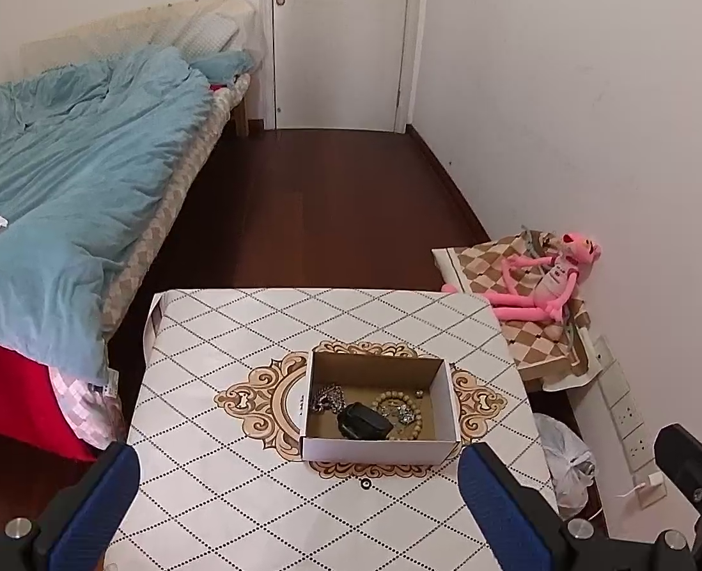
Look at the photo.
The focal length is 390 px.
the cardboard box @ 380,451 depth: 42 centimeters
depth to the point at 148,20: 167 centimeters
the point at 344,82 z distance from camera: 226 centimeters
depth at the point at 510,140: 131 centimeters
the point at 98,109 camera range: 120 centimeters
